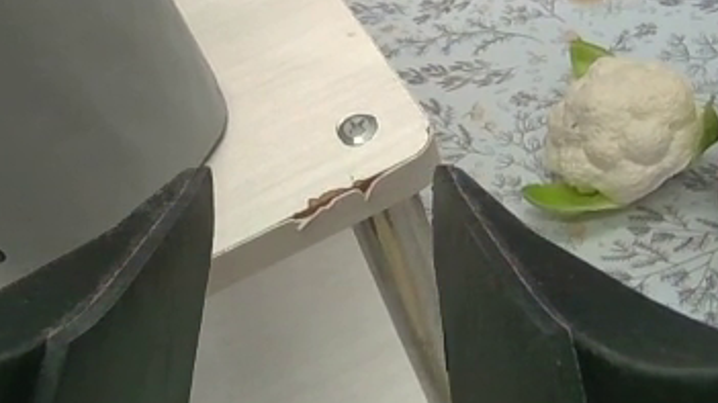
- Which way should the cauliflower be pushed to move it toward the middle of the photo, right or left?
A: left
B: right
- A
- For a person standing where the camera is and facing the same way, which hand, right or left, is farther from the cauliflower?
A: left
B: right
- A
